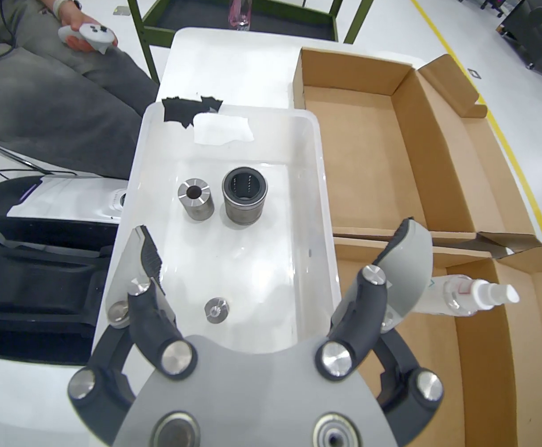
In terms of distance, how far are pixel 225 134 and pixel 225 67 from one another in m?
0.227

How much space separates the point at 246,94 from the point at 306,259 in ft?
1.050

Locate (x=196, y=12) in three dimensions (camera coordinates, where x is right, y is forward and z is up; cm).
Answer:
(-28.7, 72.7, 81.0)

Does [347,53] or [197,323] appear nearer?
[197,323]

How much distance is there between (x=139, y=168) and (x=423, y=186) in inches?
15.77

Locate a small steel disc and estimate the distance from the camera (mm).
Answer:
(216, 310), 213 mm

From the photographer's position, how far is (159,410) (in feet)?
0.161

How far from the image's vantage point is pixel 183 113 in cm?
24.0

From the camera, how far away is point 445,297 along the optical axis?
203mm

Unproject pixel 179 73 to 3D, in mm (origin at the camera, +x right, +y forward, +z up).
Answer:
(-176, 377, 286)

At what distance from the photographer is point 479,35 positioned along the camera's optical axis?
1986 millimetres

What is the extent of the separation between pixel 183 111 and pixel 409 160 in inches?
14.63

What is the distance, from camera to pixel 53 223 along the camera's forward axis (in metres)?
0.484

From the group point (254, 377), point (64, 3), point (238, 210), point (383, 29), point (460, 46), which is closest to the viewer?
point (254, 377)

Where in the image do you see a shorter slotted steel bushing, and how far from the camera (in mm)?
(194, 199), 248 mm

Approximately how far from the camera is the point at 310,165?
9.99 inches

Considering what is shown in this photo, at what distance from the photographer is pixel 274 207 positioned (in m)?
0.313

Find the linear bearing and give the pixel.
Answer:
[245,195]

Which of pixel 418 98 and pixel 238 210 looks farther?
pixel 418 98

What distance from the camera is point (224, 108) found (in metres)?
0.237
